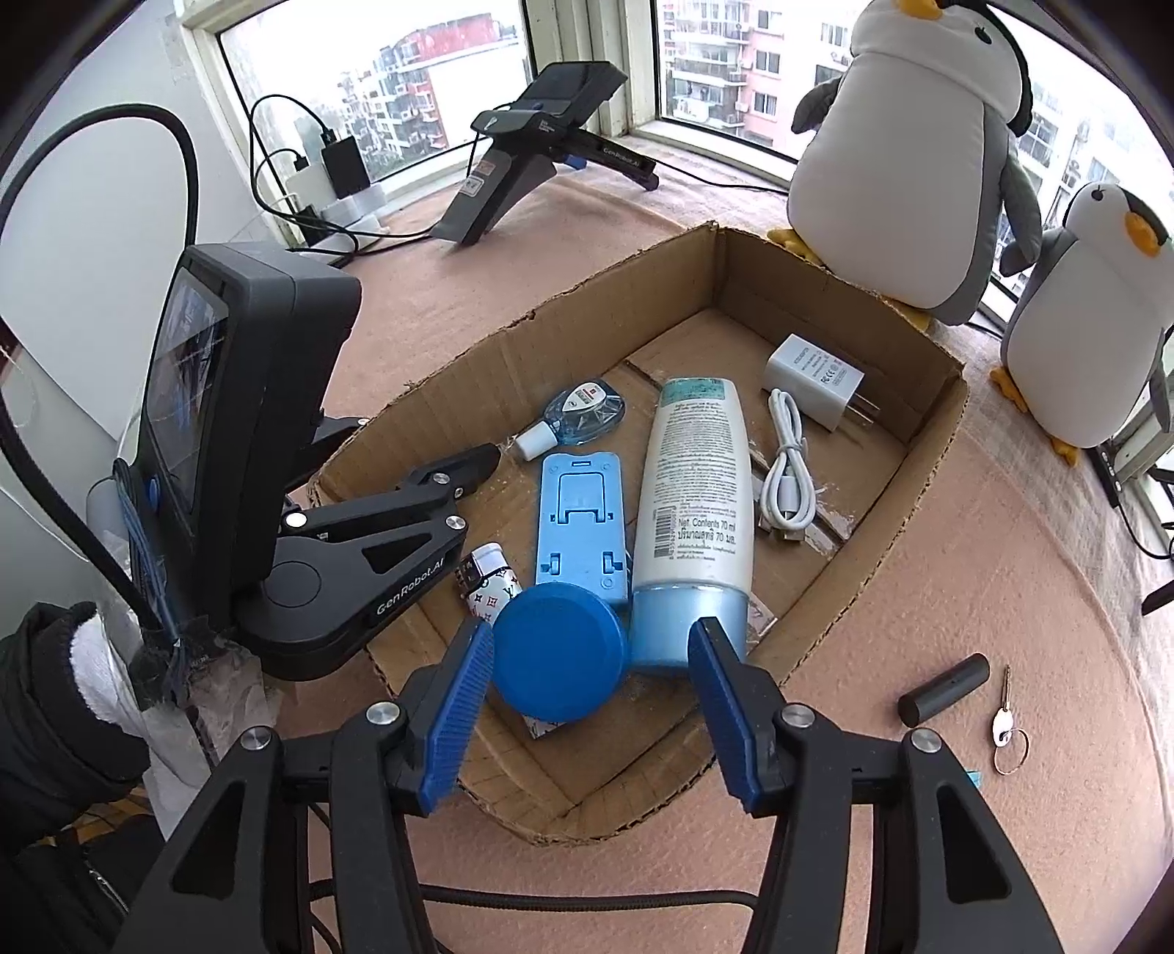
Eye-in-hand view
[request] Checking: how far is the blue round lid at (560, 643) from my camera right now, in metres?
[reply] 0.154 m.
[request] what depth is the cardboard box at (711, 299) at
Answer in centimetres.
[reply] 25.9 cm.
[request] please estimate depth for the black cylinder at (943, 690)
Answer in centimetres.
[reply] 14.1 cm.
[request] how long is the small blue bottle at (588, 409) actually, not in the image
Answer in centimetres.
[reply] 5.6 cm.
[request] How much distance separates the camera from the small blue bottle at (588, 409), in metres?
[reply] 0.212 m.
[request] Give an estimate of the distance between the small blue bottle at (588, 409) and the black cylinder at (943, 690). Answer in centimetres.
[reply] 21.3 cm.
